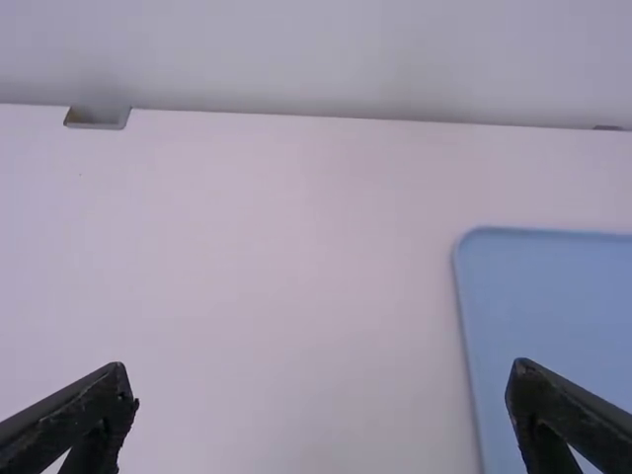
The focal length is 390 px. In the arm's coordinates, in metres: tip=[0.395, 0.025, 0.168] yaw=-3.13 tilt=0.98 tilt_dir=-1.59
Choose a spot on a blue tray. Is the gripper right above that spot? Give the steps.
Blue tray: pixel (553, 296)
Going straight down, the gripper lands at: (308, 436)
Offset right in the picture: about 0.208 m
Offset up in the picture: about 0.106 m
Picture right, in the arm's axes = (cos(yaw), sin(yaw)) = (cos(-3.13), sin(-3.13)) = (-1.000, -0.012)
Picture up, in the arm's axes = (-sin(yaw), cos(yaw)) = (0.012, -1.000)
Move = offset right * picture right + offset up * picture up = 0.208 * (-1.000, -0.012) + 0.106 * (0.012, -1.000) = (-0.207, -0.108) m
Target = tip + move = (0.395, 0.025) + (-0.207, -0.108) = (0.188, -0.083) m
Distance to move = sqrt((-0.207)^2 + (-0.108)^2) = 0.233 m
Lined up (within 0.02 m)? 0.233 >= 0.02, so no
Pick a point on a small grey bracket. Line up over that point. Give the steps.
Small grey bracket: pixel (97, 118)
Going straight down, the gripper lands at: (308, 436)
Offset right in the picture: about -0.231 m
Offset up in the picture: about 0.310 m
Picture right, in the arm's axes = (cos(yaw), sin(yaw)) = (cos(-3.13), sin(-3.13)) = (-1.000, -0.012)
Picture up, in the arm's axes = (-sin(yaw), cos(yaw)) = (0.012, -1.000)
Move = offset right * picture right + offset up * picture up = -0.231 * (-1.000, -0.012) + 0.310 * (0.012, -1.000) = (0.235, -0.307) m
Target = tip + move = (0.395, 0.025) + (0.235, -0.307) = (0.630, -0.282) m
Distance to move = sqrt(0.235^2 + (-0.307)^2) = 0.387 m
Lined up already (within 0.02 m)? 0.387 >= 0.02, so no
